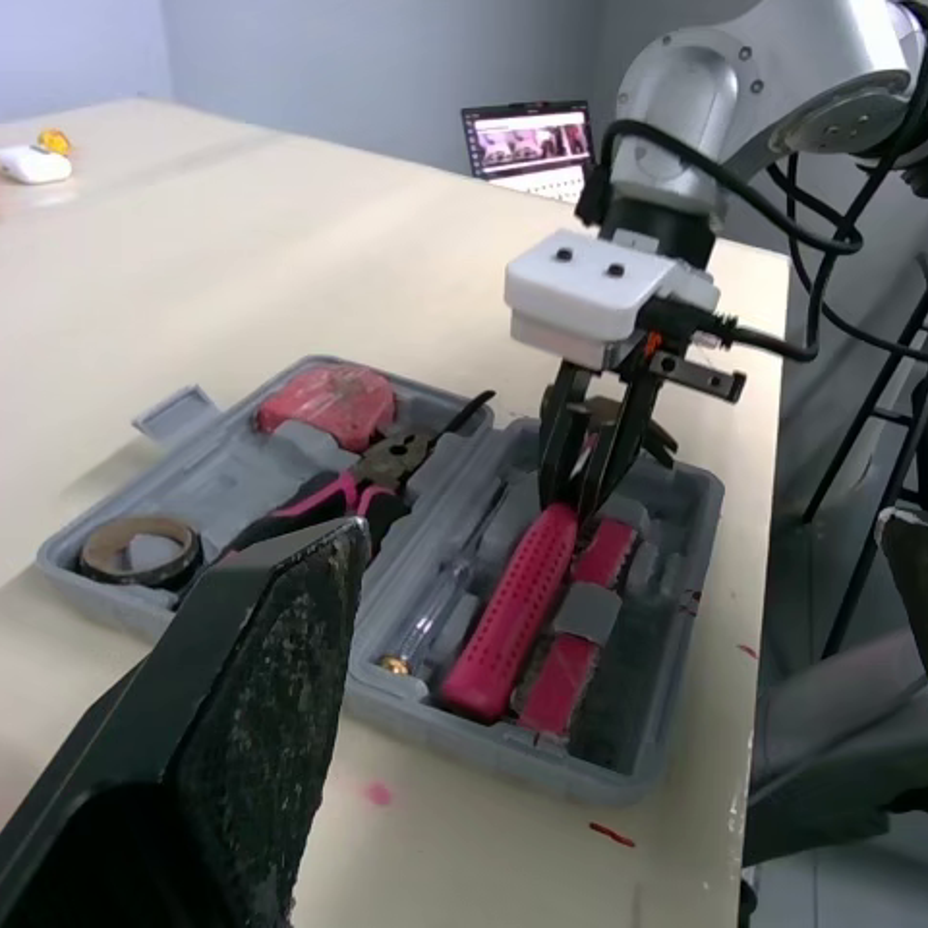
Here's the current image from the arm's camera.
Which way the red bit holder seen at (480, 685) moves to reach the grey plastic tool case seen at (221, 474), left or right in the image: left.
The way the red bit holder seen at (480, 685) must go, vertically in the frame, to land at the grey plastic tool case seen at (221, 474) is up.
